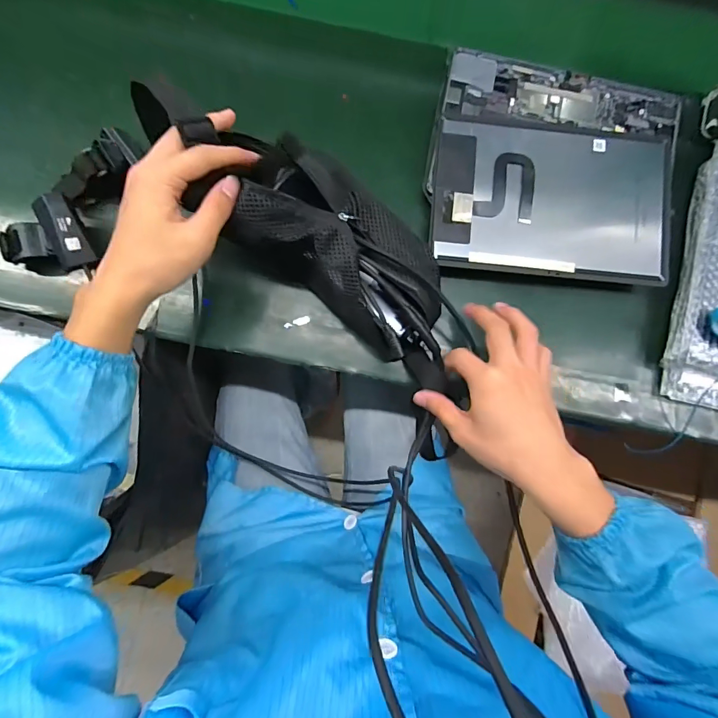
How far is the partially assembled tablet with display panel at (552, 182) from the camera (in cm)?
43.0
